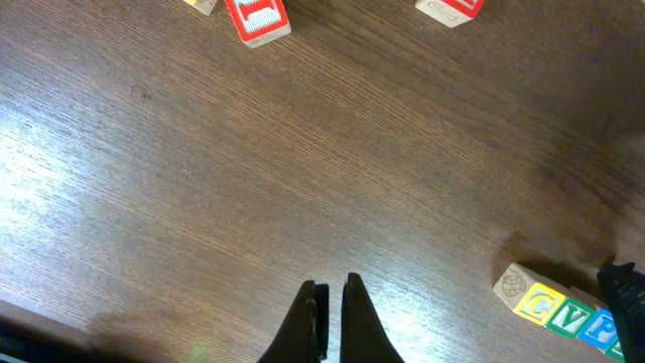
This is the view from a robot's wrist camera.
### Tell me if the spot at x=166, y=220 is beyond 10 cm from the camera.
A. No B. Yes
B

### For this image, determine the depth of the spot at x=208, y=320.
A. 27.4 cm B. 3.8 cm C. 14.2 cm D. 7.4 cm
A

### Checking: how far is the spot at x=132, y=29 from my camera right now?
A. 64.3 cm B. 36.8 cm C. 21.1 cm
C

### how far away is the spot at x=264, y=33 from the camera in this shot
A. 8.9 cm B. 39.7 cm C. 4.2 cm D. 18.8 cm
D

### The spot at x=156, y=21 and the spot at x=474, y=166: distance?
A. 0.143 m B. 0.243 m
B

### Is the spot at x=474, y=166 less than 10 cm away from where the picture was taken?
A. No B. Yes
A

